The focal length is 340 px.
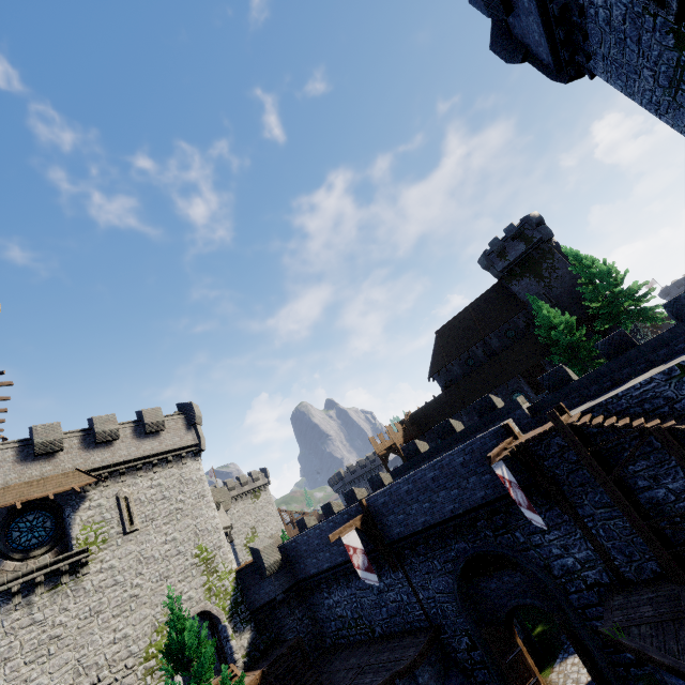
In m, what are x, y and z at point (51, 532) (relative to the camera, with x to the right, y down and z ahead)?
(-16.60, 10.85, 19.56)

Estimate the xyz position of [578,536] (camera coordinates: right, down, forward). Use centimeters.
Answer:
(965, 795, 1401)

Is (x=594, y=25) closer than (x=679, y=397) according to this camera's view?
Yes

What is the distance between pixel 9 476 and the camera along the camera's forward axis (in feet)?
62.1

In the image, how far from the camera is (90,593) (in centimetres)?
1847

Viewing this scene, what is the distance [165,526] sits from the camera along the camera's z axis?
22453mm

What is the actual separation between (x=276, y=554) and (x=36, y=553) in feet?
44.4

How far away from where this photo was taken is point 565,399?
56.3ft

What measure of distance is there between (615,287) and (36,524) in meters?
46.0

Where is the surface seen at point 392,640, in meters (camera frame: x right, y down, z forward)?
(2.76, 16.55, 19.02)

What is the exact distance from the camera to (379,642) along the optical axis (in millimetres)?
19516

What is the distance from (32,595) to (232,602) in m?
10.7

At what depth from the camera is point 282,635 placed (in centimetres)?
2248

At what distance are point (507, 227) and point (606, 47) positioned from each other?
33.3 meters

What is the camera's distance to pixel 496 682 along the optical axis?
16156 mm

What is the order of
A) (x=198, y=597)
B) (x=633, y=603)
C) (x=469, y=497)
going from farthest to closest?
(x=198, y=597) → (x=469, y=497) → (x=633, y=603)

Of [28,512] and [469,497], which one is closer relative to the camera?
[469,497]

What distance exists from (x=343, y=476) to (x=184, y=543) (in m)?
52.1

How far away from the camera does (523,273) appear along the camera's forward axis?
40.2 m

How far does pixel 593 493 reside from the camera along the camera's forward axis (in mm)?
13641

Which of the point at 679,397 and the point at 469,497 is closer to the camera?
the point at 679,397

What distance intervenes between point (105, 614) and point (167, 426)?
11.3 meters

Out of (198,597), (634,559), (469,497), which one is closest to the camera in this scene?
(634,559)
